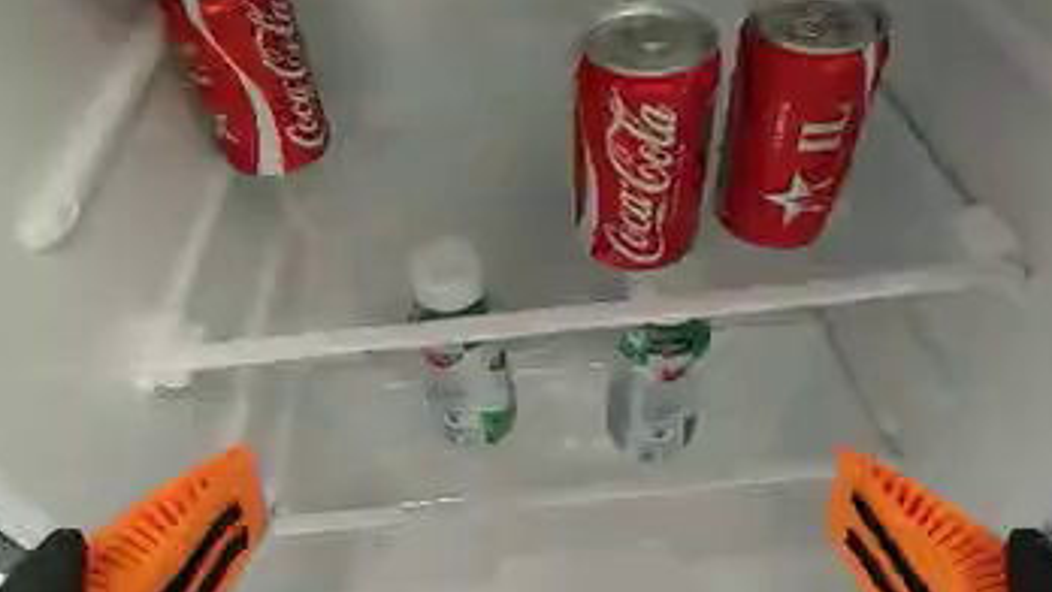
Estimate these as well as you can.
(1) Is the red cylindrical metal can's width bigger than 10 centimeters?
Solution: No.
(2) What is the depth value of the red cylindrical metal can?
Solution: 28 centimeters.
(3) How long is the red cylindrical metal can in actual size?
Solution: 11 centimeters.
